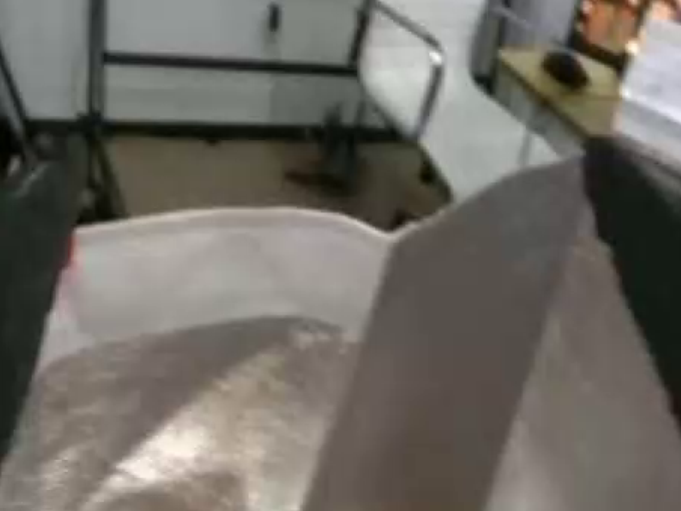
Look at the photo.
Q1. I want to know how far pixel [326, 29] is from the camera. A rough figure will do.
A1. 3.1 m.

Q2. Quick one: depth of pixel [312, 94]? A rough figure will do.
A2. 3.2 m.

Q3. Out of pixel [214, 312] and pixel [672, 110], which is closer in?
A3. Pixel [214, 312].

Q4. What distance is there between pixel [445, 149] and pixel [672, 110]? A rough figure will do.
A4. 1.9 m.

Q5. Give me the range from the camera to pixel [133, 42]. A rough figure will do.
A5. 2.8 m.

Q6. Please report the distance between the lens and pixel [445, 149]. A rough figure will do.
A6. 2.2 m.

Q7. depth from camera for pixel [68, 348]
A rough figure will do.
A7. 0.2 m.

